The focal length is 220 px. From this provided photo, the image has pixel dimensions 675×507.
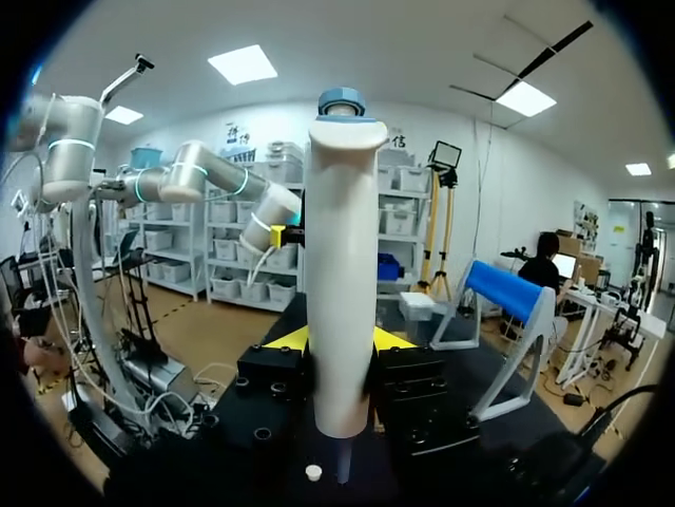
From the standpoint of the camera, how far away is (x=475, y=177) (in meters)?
2.393

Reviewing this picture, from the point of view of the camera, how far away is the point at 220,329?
1.808m

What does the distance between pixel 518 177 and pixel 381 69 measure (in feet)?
7.777

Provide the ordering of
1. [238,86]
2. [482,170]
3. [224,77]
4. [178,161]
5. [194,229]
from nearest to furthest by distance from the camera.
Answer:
1. [178,161]
2. [224,77]
3. [238,86]
4. [482,170]
5. [194,229]

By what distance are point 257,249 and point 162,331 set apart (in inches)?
77.14

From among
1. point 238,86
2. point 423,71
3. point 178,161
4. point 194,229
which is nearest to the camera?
point 178,161

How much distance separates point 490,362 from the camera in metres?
0.444

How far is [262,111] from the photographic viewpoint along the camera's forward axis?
2.454 m

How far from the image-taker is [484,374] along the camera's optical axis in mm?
405

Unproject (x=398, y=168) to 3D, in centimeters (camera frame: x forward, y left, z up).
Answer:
(199.3, -53.7, 74.6)

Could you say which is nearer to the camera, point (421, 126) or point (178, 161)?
point (178, 161)

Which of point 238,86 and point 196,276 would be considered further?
point 196,276

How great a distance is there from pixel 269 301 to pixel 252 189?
71.30 inches

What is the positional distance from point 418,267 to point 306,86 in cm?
253.5

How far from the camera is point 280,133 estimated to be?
248.6 cm

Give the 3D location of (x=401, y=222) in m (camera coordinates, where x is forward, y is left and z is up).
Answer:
(2.006, -0.549, 0.225)

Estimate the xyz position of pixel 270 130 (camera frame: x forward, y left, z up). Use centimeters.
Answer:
(248.5, 91.8, 149.2)

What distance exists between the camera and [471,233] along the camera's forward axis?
248.5 centimetres

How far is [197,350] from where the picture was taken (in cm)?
140.0

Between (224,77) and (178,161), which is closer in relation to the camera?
(178,161)

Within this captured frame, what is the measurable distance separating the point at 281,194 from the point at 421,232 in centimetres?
217.7

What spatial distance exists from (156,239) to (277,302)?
1982 mm

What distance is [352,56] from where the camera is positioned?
153.0cm
